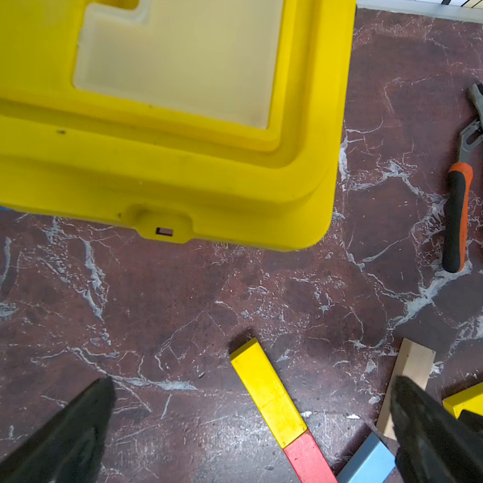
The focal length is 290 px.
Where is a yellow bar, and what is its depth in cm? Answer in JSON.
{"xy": [249, 362], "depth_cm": 26.0}
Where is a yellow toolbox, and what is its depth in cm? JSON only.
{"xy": [117, 108], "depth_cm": 9.7}
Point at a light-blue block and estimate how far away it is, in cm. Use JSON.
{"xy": [371, 464], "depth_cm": 27.2}
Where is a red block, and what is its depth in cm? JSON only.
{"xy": [303, 454], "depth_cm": 26.3}
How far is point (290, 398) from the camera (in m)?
0.27
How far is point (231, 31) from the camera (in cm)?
10.5
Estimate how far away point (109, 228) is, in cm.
26.3
